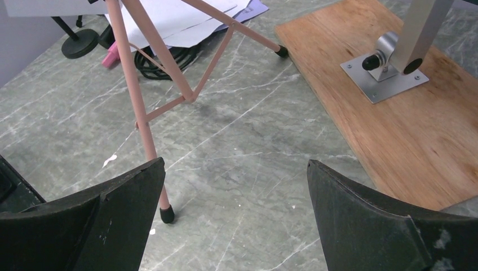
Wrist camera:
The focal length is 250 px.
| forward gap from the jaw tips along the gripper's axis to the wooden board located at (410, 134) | 14.6 centimetres. |
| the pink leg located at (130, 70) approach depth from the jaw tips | 15.9 centimetres. |
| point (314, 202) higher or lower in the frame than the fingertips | Lower. |
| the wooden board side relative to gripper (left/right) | Right. |
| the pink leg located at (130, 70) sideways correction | Left 12.8 centimetres. |
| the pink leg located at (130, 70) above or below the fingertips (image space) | Above. |
